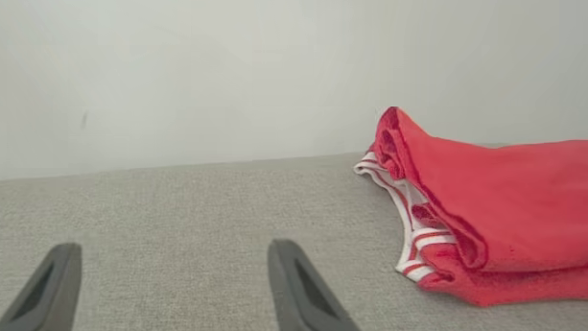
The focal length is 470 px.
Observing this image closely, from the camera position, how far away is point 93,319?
0.22 m

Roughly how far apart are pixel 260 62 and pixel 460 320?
0.38 m

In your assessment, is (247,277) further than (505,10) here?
No

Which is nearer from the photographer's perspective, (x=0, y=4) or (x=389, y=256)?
(x=389, y=256)

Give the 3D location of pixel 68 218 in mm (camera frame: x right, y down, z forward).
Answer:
(-164, 36, 316)

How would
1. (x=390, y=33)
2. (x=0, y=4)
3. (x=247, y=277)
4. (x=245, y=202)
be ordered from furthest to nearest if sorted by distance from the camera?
(x=390, y=33), (x=0, y=4), (x=245, y=202), (x=247, y=277)

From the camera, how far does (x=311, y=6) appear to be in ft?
1.77

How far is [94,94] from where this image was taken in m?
0.53

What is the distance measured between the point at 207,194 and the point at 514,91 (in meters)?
0.42

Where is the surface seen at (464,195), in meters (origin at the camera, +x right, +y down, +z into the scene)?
(0.100, 0.019, 0.307)

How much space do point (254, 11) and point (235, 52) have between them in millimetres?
46

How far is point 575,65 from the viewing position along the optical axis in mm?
623

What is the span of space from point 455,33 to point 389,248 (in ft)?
1.18

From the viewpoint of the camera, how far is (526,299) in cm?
26.2

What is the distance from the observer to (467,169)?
0.34 m

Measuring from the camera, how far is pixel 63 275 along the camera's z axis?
0.09 m

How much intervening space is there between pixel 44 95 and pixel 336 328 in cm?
53.5

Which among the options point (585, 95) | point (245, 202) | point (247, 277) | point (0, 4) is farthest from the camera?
point (585, 95)

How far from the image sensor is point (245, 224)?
0.32 metres

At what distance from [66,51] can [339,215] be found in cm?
36.8

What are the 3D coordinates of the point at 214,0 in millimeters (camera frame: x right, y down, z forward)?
(-86, -174, 518)

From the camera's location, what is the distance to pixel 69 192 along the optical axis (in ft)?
1.19

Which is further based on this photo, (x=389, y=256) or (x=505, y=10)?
(x=505, y=10)
